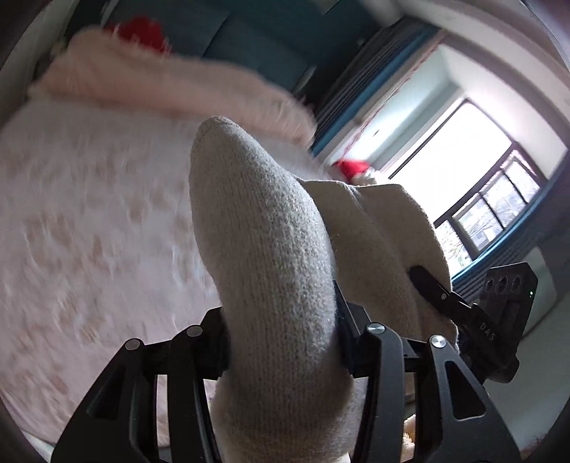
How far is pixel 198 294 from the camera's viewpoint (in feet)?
1.278

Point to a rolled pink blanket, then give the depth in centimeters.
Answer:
(160,82), 65.3 centimeters

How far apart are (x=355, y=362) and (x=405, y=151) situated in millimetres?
2749

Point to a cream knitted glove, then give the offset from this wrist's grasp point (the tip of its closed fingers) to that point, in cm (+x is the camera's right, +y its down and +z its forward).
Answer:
[263, 228], offset (-0.7, -3.7, -4.4)

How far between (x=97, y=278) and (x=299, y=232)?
1.246 ft

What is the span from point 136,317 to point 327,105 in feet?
7.246

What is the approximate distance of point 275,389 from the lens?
0.224 feet

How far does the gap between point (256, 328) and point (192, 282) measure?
367mm

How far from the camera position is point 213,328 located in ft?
0.265

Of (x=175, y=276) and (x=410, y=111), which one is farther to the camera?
(x=410, y=111)

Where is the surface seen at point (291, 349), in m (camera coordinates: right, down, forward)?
(0.003, 0.042, 0.072)

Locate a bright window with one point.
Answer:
(463,171)

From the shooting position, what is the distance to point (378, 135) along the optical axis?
2006mm

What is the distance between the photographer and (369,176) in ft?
6.244

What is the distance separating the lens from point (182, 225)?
47.4cm

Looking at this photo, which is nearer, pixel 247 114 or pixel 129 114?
pixel 129 114

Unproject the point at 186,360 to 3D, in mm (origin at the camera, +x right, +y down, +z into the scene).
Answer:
(-33, 43, 61)

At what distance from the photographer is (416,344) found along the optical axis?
7.2 cm

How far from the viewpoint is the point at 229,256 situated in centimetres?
8.6

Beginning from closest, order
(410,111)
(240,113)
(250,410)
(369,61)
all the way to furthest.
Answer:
(250,410) < (240,113) < (369,61) < (410,111)
